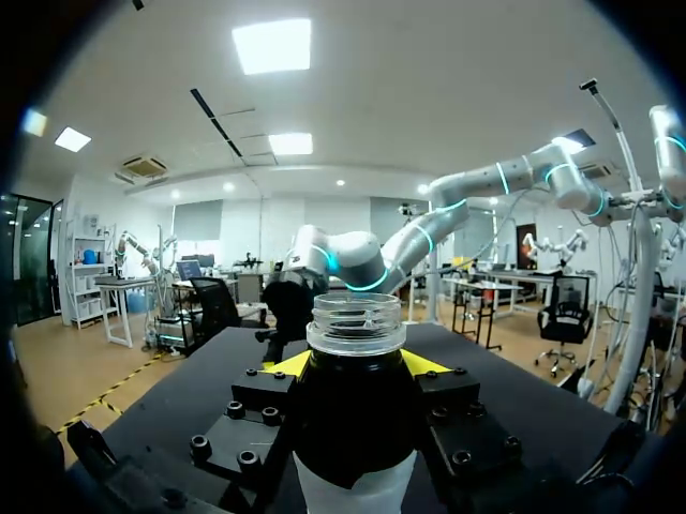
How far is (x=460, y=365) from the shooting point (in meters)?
0.40

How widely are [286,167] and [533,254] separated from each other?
4.46 meters

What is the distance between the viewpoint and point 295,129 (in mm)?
2251

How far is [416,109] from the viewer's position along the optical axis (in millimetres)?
1871

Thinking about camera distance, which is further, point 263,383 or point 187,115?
point 187,115

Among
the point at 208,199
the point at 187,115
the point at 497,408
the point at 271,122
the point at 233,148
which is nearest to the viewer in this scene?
the point at 497,408

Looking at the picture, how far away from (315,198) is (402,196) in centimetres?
185.5

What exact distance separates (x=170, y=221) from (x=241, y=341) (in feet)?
18.70

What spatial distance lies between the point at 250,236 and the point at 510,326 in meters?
5.39

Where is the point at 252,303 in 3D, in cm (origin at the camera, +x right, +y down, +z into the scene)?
(-160.4, 65.2, 346.0)

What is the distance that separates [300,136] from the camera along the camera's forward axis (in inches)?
93.00

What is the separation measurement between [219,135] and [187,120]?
0.52 meters

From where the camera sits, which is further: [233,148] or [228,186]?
[228,186]

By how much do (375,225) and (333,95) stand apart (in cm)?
311.0

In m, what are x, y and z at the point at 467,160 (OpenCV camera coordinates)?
(1.841, -1.628, 2.948)

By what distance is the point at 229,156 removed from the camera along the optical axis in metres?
2.70

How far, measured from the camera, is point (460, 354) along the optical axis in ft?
1.47

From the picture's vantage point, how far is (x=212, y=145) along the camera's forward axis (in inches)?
88.88

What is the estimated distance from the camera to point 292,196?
4.49m

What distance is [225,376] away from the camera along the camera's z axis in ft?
1.12

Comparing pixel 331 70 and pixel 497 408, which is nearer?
pixel 497 408

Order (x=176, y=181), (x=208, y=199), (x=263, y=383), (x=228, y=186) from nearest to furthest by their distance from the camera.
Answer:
(x=263, y=383) < (x=176, y=181) < (x=228, y=186) < (x=208, y=199)

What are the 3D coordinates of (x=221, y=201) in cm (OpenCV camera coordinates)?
(-290.0, -140.2, 440.3)
